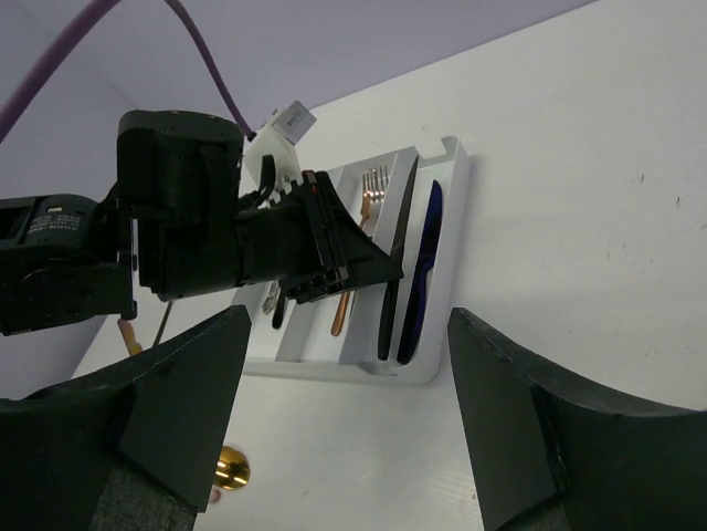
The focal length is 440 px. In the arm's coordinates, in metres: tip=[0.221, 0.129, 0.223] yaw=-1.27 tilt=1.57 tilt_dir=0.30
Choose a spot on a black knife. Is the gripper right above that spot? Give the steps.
Black knife: pixel (401, 229)
Where the gripper would land: (531, 465)
Gap right in the image ~ -0.078 m
Gap up in the image ~ 0.246 m
Image right, in the arm's axes = (cos(yaw), sin(yaw)) = (cos(-1.27), sin(-1.27)) = (0.296, -0.955)
Image up, in the arm's axes = (-sin(yaw), cos(yaw)) = (0.955, 0.296)
Move = gap right * image right + gap up * image up = -0.078 * (0.296, -0.955) + 0.246 * (0.955, 0.296) = (0.212, 0.147) m
Goal = tip + move = (0.221, 0.129) + (0.212, 0.147) = (0.433, 0.276) m
Length of the move = sqrt(0.212**2 + 0.147**2) = 0.258 m
Lined up (within 0.02 m)? 0.258 >= 0.02, so no
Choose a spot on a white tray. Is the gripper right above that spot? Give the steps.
White tray: pixel (295, 351)
Where the gripper would land: (531, 465)
Gap right in the image ~ -0.207 m
Gap up in the image ~ 0.136 m
Image right, in the arm's axes = (cos(yaw), sin(yaw)) = (cos(-1.27), sin(-1.27)) = (0.296, -0.955)
Image up, in the arm's axes = (-sin(yaw), cos(yaw)) = (0.955, 0.296)
Move = gap right * image right + gap up * image up = -0.207 * (0.296, -0.955) + 0.136 * (0.955, 0.296) = (0.069, 0.238) m
Goal = tip + move = (0.221, 0.129) + (0.069, 0.238) = (0.290, 0.367) m
Length of the move = sqrt(0.069**2 + 0.238**2) = 0.248 m
Lined up (within 0.02 m)? 0.248 >= 0.02, so no
